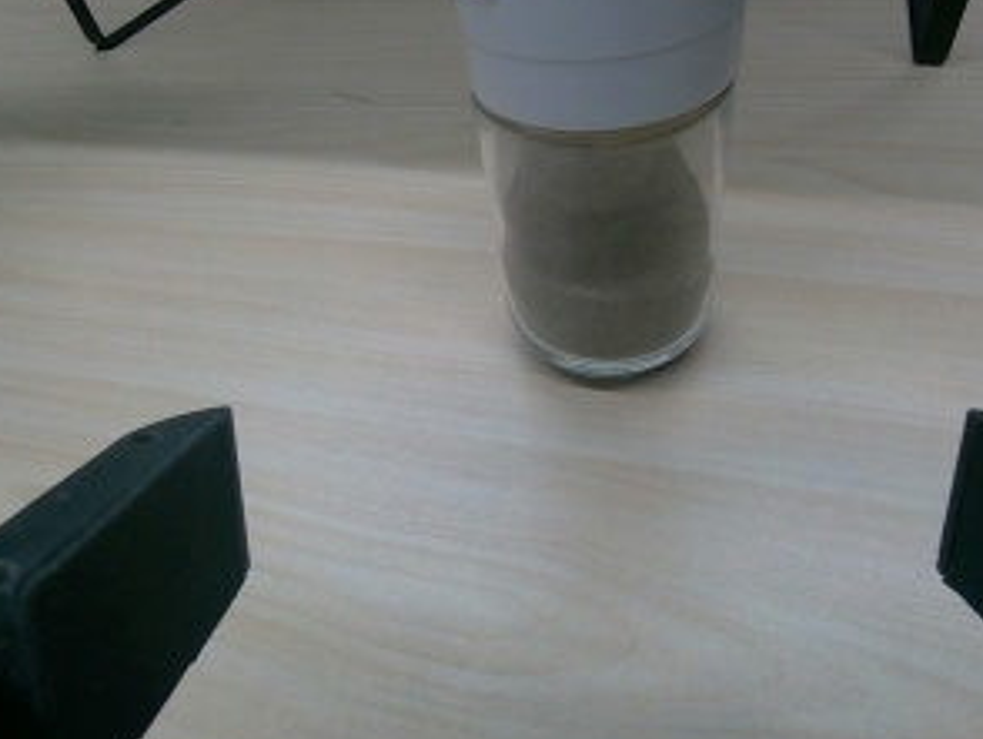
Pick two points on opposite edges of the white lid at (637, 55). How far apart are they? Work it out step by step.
True span ≈ 5.3 cm
Edges: (469, 55), (737, 55)
Apparent span = 737 - 469 = 268 px
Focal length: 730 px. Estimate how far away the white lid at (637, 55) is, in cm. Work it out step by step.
Distance = focal length * true span / apparent span = 730 * 5.3 / 268 = 14.4 cm
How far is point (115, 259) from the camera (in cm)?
27.5
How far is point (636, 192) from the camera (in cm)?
15.6
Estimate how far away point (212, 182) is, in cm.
30.8
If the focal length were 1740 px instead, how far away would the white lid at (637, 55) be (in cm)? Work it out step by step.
Distance = focal length * true span / apparent span = 1740 * 5.3 / 268 = 34.4 cm
